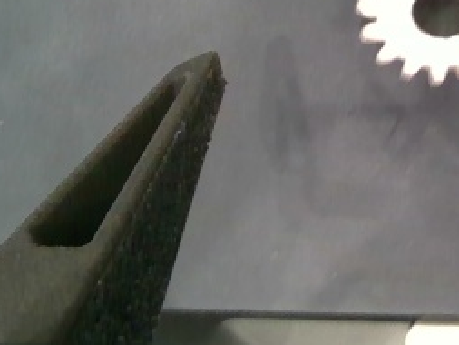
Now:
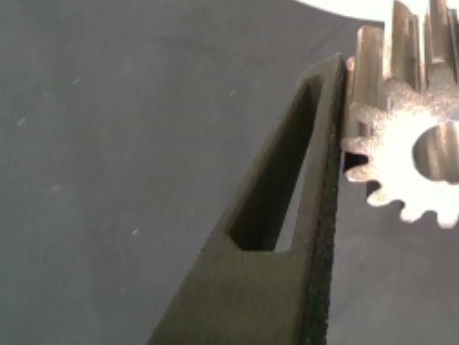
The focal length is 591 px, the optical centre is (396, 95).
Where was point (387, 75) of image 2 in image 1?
moved
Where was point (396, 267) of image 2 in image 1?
out of view
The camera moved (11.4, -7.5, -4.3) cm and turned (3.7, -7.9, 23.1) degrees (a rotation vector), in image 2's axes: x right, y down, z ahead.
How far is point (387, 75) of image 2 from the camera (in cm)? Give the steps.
Match in image 1: it moved, so can't triangulate
Estimated depth ≈ 9.8 cm
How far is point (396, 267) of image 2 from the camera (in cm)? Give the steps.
Match in image 1: out of view, so can't triangulate
Estimated depth ≈ 22.8 cm
